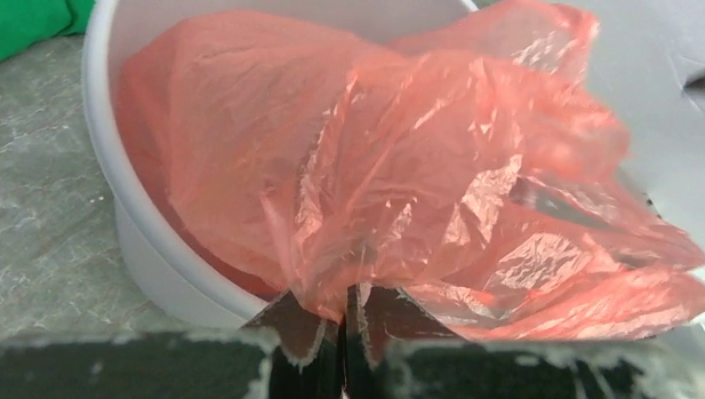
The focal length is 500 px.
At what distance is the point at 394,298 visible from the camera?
9.0cm

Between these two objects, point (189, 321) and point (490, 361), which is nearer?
point (490, 361)

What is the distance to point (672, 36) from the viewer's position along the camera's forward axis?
690 mm

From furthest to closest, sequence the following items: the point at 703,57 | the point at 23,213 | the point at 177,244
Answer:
the point at 703,57, the point at 23,213, the point at 177,244

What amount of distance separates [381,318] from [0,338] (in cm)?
40.0

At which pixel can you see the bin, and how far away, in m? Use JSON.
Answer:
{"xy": [105, 38], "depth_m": 0.196}

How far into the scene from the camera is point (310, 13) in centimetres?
32.0

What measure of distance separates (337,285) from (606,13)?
0.816 metres

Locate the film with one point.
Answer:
(409, 153)

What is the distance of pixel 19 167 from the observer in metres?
0.405

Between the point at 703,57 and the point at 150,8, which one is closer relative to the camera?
the point at 150,8

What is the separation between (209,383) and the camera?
32mm

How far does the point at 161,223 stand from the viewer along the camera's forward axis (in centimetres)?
17.9

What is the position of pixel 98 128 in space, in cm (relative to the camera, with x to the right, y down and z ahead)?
(-9.7, -2.7, 18.6)

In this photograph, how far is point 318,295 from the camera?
0.301ft

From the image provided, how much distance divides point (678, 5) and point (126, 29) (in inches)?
29.26

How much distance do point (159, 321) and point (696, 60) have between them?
2.484 feet

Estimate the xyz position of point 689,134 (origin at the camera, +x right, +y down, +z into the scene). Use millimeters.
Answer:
(499, -96, 722)

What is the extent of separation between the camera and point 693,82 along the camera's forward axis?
0.214 meters
